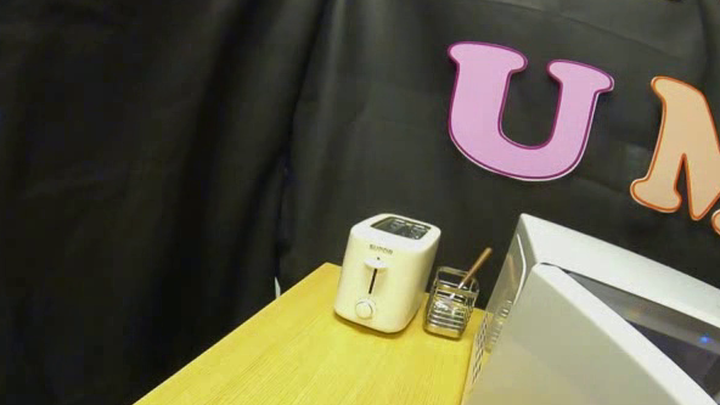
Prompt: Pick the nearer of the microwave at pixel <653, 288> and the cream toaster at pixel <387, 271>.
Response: the microwave

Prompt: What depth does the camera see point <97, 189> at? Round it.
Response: roughly 45cm

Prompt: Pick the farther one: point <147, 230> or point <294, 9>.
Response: point <294, 9>

